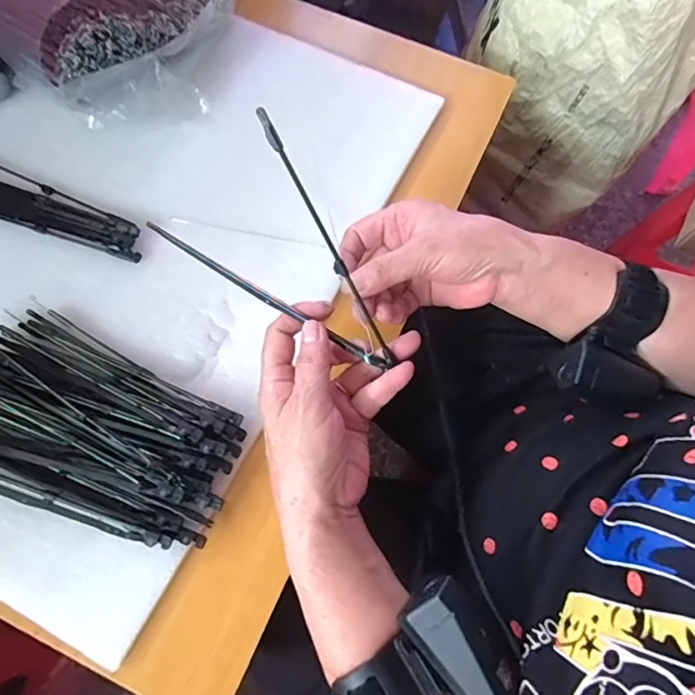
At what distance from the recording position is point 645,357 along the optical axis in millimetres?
358

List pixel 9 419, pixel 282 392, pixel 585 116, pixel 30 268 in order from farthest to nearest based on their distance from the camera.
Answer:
1. pixel 585 116
2. pixel 30 268
3. pixel 9 419
4. pixel 282 392

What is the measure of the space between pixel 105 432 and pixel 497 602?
289 mm

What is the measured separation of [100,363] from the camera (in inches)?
14.79

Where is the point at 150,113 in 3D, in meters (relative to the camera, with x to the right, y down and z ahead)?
(-0.182, -0.216, 0.455)

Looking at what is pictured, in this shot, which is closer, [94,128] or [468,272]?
[468,272]

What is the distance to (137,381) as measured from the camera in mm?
369

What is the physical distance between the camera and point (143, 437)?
345 millimetres

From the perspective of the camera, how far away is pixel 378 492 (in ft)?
1.610

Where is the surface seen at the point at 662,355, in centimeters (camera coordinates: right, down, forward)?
(22.6, 0.6, 35.2)

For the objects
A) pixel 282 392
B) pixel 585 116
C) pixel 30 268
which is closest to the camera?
pixel 282 392

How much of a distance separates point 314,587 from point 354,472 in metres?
0.073

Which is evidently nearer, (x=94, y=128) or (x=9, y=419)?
(x=9, y=419)

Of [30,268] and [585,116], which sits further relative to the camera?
[585,116]

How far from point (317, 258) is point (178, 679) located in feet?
1.055

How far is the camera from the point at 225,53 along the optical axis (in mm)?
509

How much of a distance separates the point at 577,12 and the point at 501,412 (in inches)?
17.15

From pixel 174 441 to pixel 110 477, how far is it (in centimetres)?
4.7

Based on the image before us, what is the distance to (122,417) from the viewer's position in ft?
1.150

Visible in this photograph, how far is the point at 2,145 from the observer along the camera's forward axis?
1.475 ft

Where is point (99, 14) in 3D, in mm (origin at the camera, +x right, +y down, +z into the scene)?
(-211, -283, 417)

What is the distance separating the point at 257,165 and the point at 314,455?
296mm

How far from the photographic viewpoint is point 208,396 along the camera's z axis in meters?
0.378
